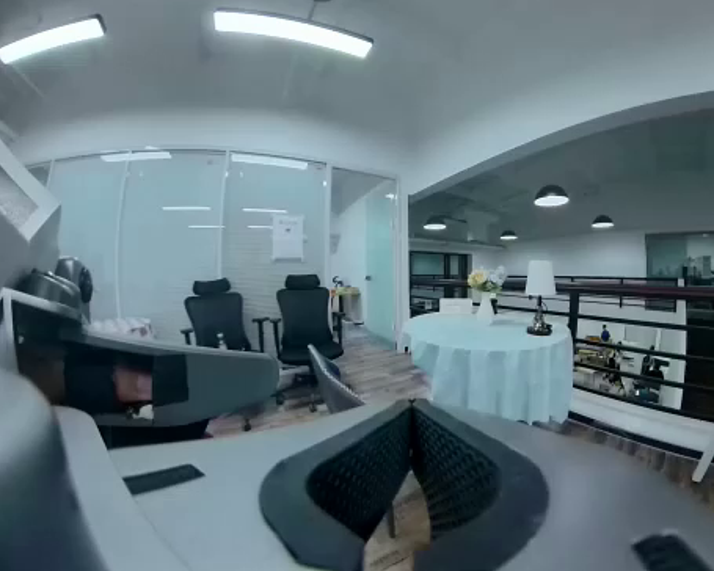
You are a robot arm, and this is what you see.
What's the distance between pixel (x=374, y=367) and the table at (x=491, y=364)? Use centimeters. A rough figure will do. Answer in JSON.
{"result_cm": 197}
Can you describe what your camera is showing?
It shows a wide-angle view of an office area with black chairs by a glass wall, a cloth-covered round table holding a lamp and flowers, and a railing overlooking a lower floor.
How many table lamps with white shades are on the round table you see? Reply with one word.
One
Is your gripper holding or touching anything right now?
No, nothing is visible between the gripper's fingers.
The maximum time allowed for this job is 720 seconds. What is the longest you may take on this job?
720 seconds
